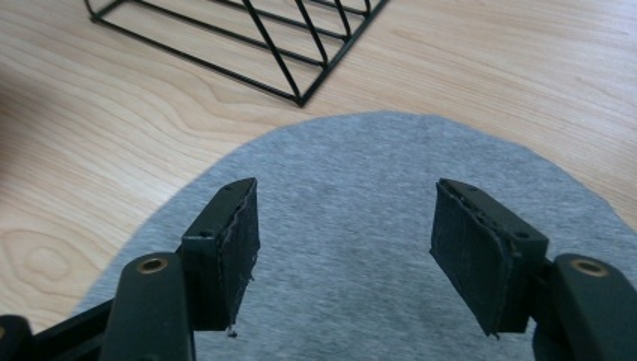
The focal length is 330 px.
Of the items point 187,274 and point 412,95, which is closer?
point 187,274

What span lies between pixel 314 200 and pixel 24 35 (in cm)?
26.4

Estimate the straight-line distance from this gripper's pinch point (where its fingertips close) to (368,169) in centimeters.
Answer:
5.6

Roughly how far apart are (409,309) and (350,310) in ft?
0.078

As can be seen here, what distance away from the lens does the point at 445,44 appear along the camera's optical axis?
217mm

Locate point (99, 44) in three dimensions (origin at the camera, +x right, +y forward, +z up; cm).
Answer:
(-15.8, 23.4, 9.8)

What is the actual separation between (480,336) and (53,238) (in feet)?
0.646

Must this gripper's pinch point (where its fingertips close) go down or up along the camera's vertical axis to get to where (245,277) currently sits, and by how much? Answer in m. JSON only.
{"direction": "down", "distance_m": 0.019}

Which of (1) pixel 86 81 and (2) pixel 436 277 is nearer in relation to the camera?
(2) pixel 436 277

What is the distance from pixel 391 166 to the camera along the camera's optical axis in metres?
0.165

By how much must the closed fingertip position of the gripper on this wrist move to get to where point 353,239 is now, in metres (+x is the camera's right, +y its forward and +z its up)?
(0.007, 0.035, -0.020)

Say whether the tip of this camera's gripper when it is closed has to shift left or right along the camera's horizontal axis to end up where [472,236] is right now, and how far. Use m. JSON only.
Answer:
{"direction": "right", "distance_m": 0.029}

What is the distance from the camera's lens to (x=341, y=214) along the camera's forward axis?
0.154m

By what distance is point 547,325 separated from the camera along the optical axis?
62 millimetres

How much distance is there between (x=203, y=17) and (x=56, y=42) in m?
0.108

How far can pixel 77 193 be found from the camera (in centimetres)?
17.1

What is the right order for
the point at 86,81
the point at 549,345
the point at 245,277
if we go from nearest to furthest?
the point at 549,345, the point at 245,277, the point at 86,81

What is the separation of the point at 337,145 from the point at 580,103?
145 millimetres

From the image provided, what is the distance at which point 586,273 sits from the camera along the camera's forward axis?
0.061 m

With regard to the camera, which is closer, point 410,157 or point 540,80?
point 410,157

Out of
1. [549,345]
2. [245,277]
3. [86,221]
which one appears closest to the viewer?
[549,345]

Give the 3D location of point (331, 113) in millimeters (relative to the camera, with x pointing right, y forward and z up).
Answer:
(8, 191, 39)

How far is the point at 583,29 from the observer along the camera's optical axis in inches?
8.60

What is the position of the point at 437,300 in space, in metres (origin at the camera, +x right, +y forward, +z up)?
(0.049, 0.133, -0.049)

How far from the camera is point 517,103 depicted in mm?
189

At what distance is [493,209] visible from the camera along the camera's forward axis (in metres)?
0.080

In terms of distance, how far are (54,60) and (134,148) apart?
113 mm
